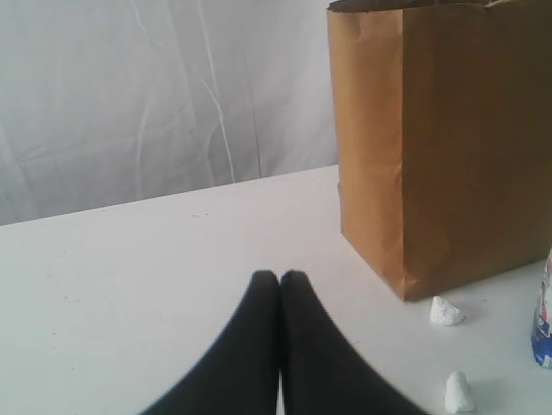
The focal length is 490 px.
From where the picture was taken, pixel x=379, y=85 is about 0.390 metres away.
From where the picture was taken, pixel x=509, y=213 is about 0.459 metres away.
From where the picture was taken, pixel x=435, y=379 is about 0.392 metres away.
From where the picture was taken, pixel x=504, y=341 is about 0.421 metres away.
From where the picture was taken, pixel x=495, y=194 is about 0.442 metres away.
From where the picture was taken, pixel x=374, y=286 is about 0.496 metres away.
